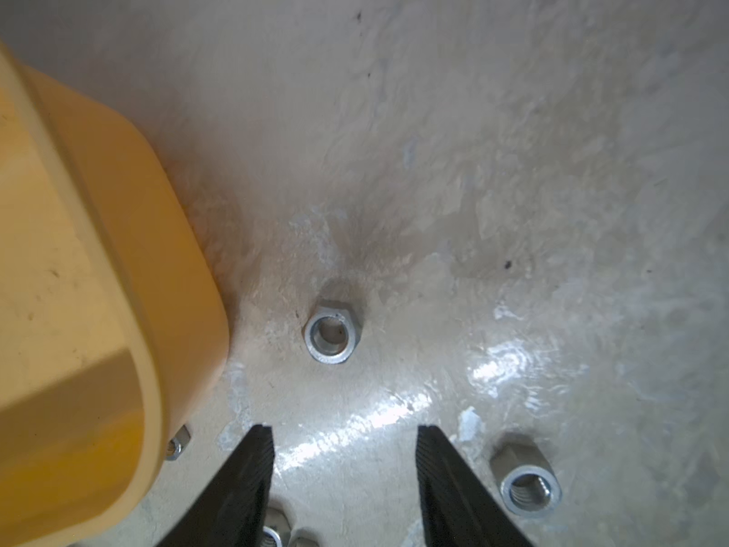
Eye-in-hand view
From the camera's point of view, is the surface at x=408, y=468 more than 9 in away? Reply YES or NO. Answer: NO
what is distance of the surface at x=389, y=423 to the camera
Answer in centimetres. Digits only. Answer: 15.4
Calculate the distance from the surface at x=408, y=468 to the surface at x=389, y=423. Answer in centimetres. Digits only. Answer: 2.4
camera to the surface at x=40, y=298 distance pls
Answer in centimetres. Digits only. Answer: 15.7
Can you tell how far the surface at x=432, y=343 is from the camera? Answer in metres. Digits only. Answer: 0.147
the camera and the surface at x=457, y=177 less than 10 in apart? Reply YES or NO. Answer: YES
